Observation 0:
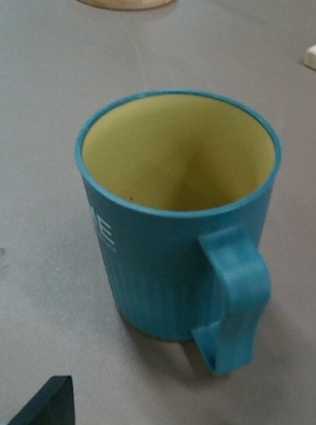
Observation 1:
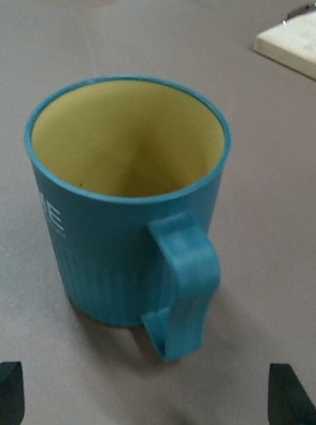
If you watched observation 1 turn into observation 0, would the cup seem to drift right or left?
Right.
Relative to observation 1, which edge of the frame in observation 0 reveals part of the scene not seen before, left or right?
Left.
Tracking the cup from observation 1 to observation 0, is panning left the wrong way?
Yes.
